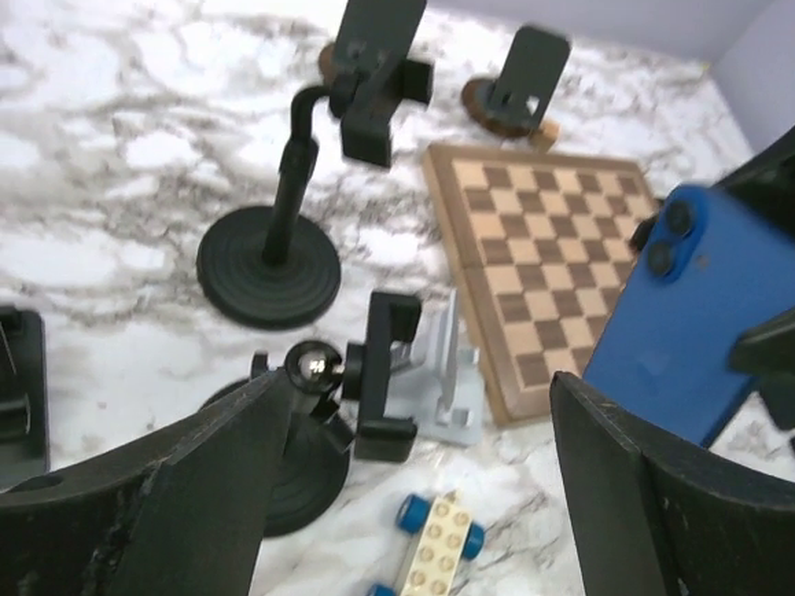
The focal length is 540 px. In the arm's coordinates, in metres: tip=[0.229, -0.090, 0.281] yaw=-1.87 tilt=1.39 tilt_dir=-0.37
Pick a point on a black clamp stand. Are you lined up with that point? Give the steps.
Black clamp stand: pixel (22, 344)
Where the gripper would land if lowered vertically: (280, 519)
Gap right in the picture ≈ -0.178 m
Gap up in the picture ≈ 0.095 m
Picture right, in the arm's axes = (cos(yaw), sin(yaw)) = (cos(-1.87), sin(-1.87)) = (-0.295, -0.956)
Picture up, in the arm's axes = (-sin(yaw), cos(yaw)) = (0.956, -0.295)
Move = gap right × picture right + gap up × picture up = -0.178 × (-0.295, -0.956) + 0.095 × (0.956, -0.295) = (0.143, 0.142) m
Target = tip + move = (0.229, -0.090) + (0.143, 0.142) = (0.372, 0.052) m
Length of the move = √(0.143² + 0.142²) = 0.202 m
Lined up (within 0.02 m)? 0.202 ≥ 0.02, so no
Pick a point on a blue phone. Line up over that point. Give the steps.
Blue phone: pixel (716, 272)
Where the gripper would land if lowered vertically: (280, 519)
Gap right in the picture ≈ 0.102 m
Gap up in the picture ≈ 0.050 m
Picture right, in the arm's axes = (cos(yaw), sin(yaw)) = (cos(-1.87), sin(-1.87)) = (-0.295, -0.956)
Picture up, in the arm's axes = (-sin(yaw), cos(yaw)) = (0.956, -0.295)
Move = gap right × picture right + gap up × picture up = 0.102 × (-0.295, -0.956) + 0.050 × (0.956, -0.295) = (0.018, -0.112) m
Target = tip + move = (0.229, -0.090) + (0.018, -0.112) = (0.247, -0.202) m
Length of the move = √(0.018² + (-0.112)²) = 0.113 m
Lined up to begin with (within 0.02 m)? 0.113 ≥ 0.02, so no
